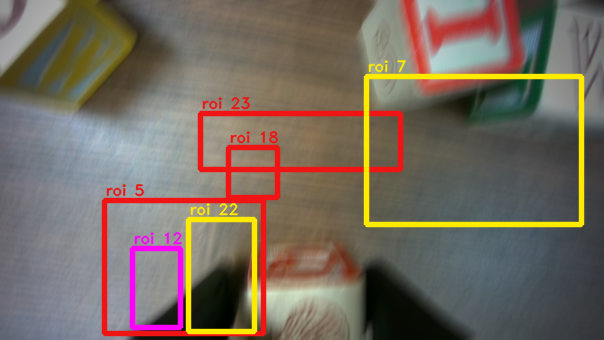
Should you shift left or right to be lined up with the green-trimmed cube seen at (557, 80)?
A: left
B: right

B

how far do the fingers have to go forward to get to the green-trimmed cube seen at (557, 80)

12 mm

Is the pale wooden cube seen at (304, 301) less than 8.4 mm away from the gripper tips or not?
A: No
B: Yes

A

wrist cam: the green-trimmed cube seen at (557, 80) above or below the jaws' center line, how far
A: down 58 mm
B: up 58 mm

B

